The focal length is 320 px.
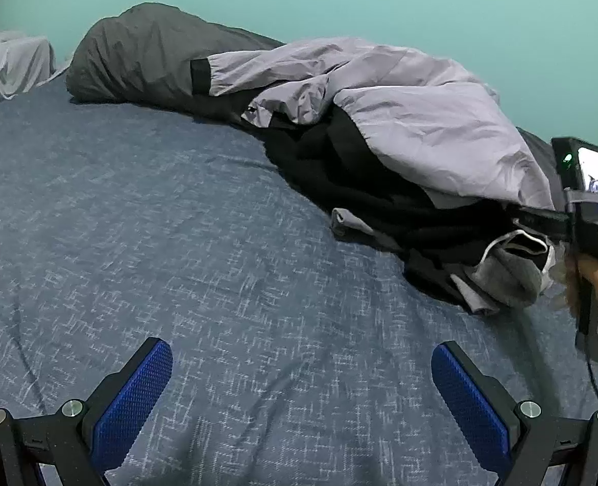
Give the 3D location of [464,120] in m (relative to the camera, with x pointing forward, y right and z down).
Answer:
(0.346, 0.216, -0.160)

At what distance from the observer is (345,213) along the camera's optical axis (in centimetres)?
39.1

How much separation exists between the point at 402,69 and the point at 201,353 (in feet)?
1.601

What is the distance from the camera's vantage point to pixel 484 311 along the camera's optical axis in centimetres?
35.5

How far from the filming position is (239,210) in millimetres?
382

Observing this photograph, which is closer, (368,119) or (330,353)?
(330,353)

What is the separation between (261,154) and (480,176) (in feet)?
1.164

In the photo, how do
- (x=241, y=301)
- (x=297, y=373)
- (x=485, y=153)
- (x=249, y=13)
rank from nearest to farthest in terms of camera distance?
(x=297, y=373)
(x=241, y=301)
(x=485, y=153)
(x=249, y=13)

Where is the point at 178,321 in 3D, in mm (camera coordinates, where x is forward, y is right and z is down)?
(234, -97, 63)

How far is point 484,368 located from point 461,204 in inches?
7.61

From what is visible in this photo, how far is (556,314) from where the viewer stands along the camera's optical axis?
407 mm

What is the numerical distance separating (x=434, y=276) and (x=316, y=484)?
0.937 feet

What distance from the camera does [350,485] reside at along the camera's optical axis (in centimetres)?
16.2

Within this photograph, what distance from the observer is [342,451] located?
0.184 meters

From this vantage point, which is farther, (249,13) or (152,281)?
(249,13)

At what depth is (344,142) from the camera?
0.380 meters

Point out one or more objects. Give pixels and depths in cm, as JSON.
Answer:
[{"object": "white drawstring", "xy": [488, 247], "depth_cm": 36.0}, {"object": "long dark grey rolled duvet", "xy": [147, 52], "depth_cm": 50.6}, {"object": "bed", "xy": [106, 226], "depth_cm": 29.3}]

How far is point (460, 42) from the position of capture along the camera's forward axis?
703 millimetres
